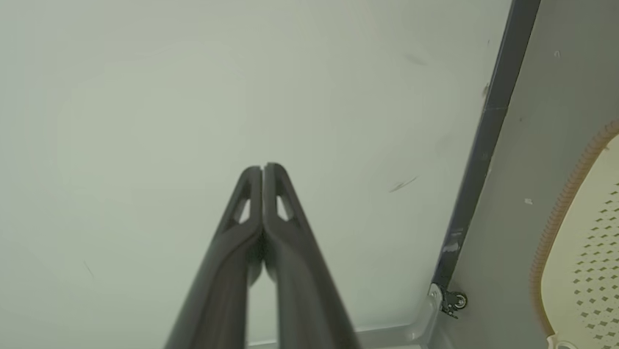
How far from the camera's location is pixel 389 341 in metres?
0.97

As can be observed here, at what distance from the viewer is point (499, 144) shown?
0.72 m

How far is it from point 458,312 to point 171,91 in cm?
82.4

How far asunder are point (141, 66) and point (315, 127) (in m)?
0.29

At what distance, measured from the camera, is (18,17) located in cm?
40.6

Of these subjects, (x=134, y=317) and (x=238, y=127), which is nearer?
(x=238, y=127)

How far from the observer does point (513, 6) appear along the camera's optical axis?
1.858ft

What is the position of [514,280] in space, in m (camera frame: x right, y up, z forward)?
(0.366, -0.191, 0.732)

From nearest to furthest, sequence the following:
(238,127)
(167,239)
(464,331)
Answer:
1. (238,127)
2. (167,239)
3. (464,331)

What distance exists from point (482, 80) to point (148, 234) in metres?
0.65

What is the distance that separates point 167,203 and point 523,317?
67.0cm

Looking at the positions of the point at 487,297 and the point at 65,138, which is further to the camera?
the point at 487,297

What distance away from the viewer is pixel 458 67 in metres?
0.61

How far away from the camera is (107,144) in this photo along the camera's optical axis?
0.55 metres

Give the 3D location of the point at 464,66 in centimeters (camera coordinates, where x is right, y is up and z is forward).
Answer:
(23.9, 17.0, 61.2)

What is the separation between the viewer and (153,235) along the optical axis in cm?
68.0

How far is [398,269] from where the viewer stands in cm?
90.0

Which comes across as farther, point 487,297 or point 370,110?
point 487,297

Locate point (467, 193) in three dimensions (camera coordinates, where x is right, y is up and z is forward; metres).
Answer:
(0.308, -0.036, 0.788)

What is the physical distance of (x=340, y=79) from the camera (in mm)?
574

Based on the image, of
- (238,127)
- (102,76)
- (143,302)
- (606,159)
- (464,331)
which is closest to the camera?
(606,159)

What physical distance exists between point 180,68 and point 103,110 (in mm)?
138

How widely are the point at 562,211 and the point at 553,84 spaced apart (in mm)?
248
